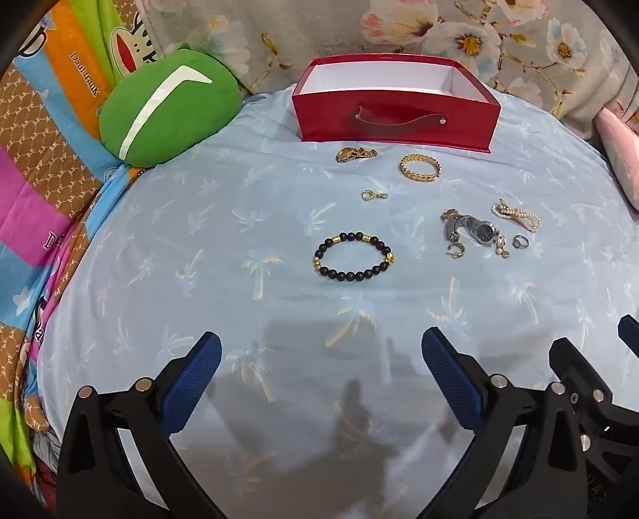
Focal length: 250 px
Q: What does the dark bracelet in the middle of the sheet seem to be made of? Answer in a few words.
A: Black and gold-coloured beads
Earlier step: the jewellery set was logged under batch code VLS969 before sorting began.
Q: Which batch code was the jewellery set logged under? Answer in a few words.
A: VLS969
Q: What's the distance between the silver wristwatch at (475, 230) and the open red drawer-style box at (395, 120)?
A: about 20.8 cm
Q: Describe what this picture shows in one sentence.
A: A two-jawed gripper is held over a light blue sheet with several pieces of jewellery, a red box and a green cushion on it, and a colourful patterned cloth to the left.
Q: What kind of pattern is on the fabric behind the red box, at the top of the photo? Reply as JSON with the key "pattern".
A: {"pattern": "floral"}
